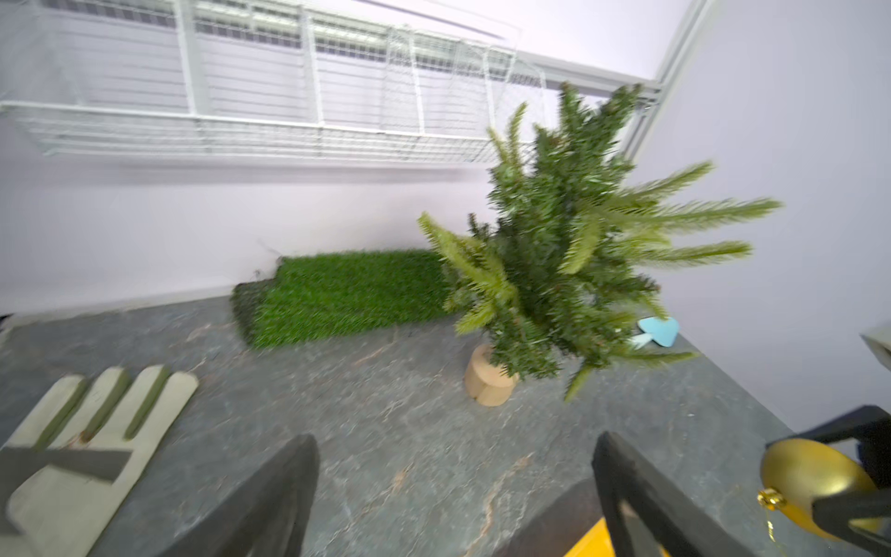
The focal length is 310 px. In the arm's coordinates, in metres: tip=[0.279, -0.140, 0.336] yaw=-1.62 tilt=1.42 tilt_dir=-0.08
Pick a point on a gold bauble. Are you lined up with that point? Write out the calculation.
Gold bauble: at (805, 470)
Going straight down, the gripper lands: below the image
Error right in the image ≈ 0.249 m
Error up in the image ≈ 0.047 m
Image right, in the arm's axes = (cos(yaw), sin(yaw)) = (cos(-1.62), sin(-1.62)) = (-0.049, -0.999)
Image up, in the arm's axes = (-sin(yaw), cos(yaw)) = (0.999, -0.049)
Move = error right · image right + error up · image up = 0.249 · (-0.049, -0.999) + 0.047 · (0.999, -0.049) = (0.035, -0.251) m
Goal = tip + move = (0.279, -0.140) + (0.035, -0.251) = (0.314, -0.391) m
Distance to move = √(0.035² + (-0.251)²) = 0.253 m
Lined up (within 0.02 m)? 0.253 ≥ 0.02, so no
